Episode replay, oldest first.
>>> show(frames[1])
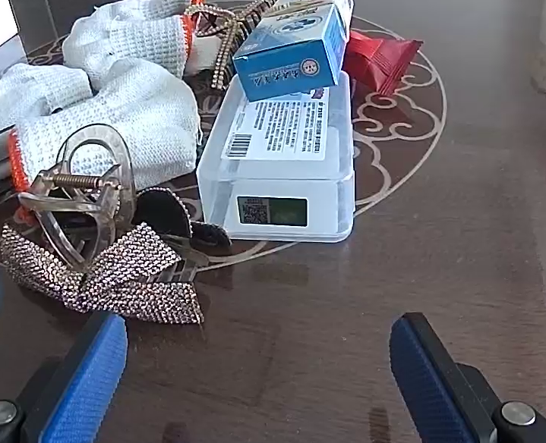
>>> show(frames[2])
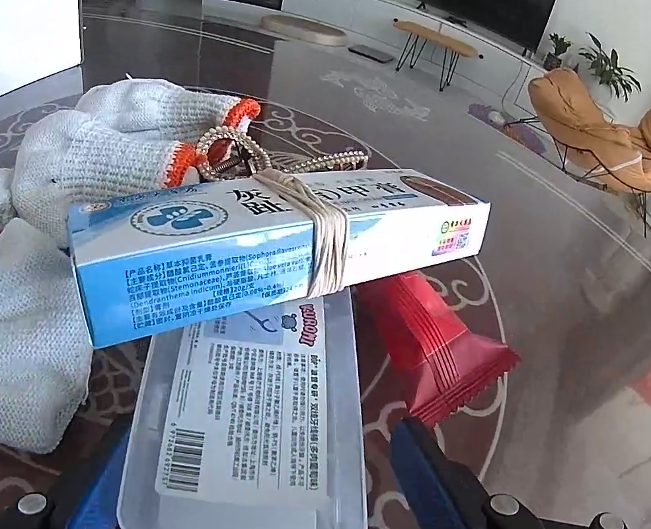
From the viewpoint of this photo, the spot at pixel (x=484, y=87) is 240.7 cm away.
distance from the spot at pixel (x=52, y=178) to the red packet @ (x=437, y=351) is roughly 17.3 cm
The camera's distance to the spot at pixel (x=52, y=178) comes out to 14.7 cm.
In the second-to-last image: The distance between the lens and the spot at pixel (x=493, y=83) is 28.4 cm.
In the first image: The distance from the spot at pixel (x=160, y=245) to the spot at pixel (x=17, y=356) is 8.4 cm.
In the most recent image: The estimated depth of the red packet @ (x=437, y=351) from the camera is 14.2 cm.
